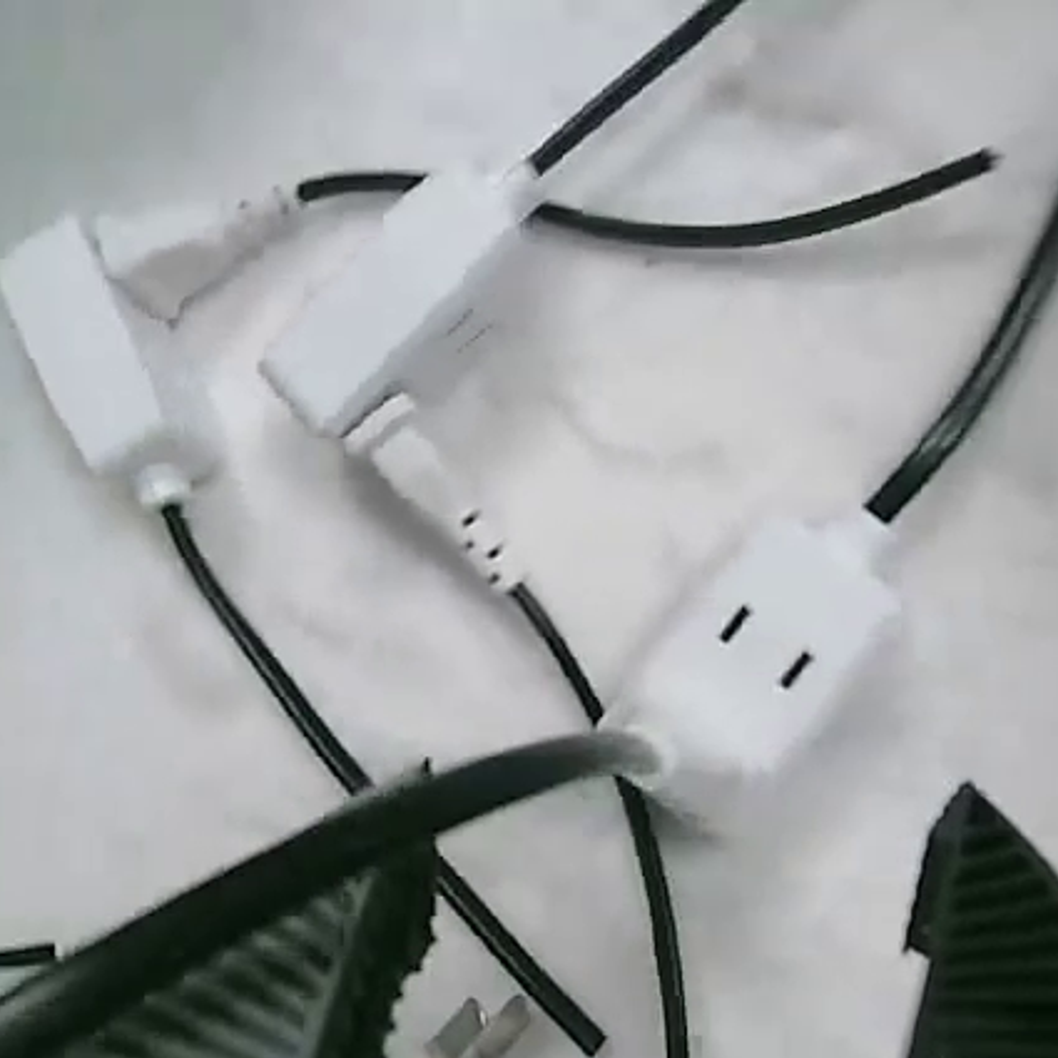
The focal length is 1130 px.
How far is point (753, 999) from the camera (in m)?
0.197
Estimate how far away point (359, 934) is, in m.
0.105
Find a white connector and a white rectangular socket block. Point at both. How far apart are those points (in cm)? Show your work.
White connector: at (760, 653), depth ≈ 17.8 cm
White rectangular socket block: at (407, 304), depth ≈ 18.4 cm
Offset across the image ≈ 8.0 cm
Depth offset = 18.4 - 17.8 = 0.6 cm
Total distance = √(offset across the image² + depth offset²) = √(8.0² + 0.6²) = 8.0 cm
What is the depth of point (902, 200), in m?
0.175
